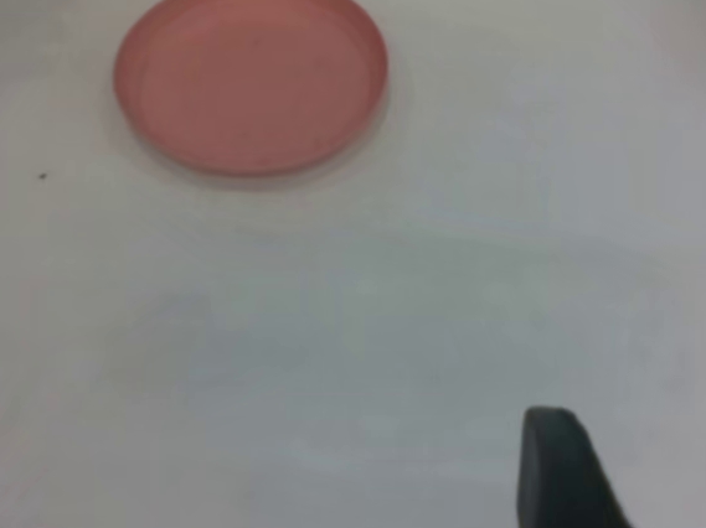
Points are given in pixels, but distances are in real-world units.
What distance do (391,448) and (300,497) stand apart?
0.194 ft

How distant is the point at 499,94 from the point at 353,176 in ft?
0.454

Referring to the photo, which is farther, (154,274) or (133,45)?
(133,45)

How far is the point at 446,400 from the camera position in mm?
455

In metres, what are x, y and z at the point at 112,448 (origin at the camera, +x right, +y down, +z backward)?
(-0.140, 0.107, -0.440)

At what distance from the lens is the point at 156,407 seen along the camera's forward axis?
0.453 metres

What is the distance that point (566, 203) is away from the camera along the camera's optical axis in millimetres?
533

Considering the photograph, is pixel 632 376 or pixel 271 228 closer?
pixel 632 376

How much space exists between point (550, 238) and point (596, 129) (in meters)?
0.108

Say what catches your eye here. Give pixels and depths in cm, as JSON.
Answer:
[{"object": "pink plate", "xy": [251, 72], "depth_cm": 59.2}]

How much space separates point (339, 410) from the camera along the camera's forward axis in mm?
452

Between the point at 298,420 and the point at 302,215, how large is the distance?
15.0 cm

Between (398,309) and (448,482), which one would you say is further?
(398,309)

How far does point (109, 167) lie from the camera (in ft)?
1.798

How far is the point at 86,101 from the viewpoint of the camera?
58.0cm

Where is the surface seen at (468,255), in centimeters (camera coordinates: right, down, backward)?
(7.8, -0.5, -51.0)

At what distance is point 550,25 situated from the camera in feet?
2.057

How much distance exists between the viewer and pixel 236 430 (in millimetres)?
445
